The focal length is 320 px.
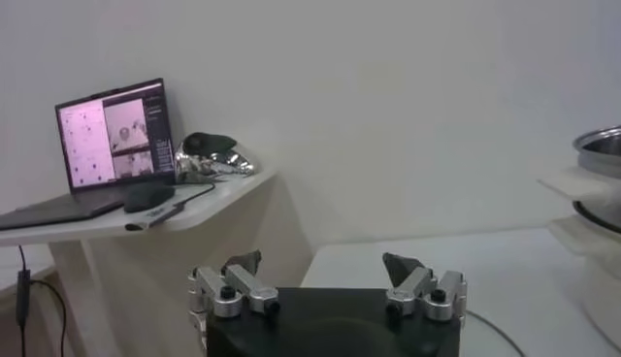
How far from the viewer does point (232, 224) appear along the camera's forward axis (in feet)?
2.667

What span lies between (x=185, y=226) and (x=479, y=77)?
60.0cm

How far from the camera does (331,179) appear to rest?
0.732 meters

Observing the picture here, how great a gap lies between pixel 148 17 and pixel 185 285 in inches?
27.23

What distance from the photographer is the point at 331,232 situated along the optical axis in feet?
2.494

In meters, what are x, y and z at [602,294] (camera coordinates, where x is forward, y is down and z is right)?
(0.355, 0.128, 0.325)

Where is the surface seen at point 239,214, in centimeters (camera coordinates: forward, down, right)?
(80.2, 8.7, -18.3)

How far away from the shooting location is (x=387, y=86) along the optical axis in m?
0.664

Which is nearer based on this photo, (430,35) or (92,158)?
(430,35)

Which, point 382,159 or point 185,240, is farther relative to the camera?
point 185,240

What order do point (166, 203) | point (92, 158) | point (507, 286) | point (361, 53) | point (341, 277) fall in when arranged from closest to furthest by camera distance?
point (507, 286)
point (166, 203)
point (341, 277)
point (361, 53)
point (92, 158)

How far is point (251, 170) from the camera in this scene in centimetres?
68.4

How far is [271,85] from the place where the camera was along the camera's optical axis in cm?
71.6

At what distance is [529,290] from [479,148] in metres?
0.289

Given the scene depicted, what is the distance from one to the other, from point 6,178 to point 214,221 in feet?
2.267

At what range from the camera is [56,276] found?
99.5cm

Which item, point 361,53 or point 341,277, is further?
point 361,53

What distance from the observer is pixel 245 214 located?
79.9 cm

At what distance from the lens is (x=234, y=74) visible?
0.728 m

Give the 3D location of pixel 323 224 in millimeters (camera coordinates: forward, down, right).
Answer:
(760, 106, 27)

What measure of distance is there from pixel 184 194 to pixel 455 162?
54.8 cm

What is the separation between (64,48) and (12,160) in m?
0.393

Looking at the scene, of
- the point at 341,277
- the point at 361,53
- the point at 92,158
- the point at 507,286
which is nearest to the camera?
the point at 507,286
